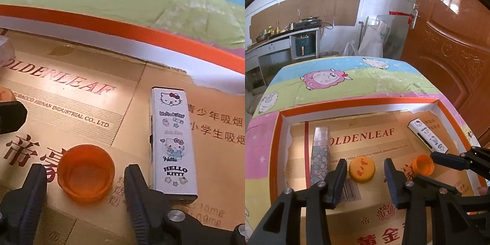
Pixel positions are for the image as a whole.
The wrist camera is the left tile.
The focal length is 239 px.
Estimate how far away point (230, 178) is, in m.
0.124
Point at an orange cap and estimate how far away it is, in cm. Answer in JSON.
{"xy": [88, 176], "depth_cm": 12.9}
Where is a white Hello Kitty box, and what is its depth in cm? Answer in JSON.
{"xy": [172, 139], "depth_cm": 13.0}
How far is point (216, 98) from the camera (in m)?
0.162
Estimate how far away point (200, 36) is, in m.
0.216
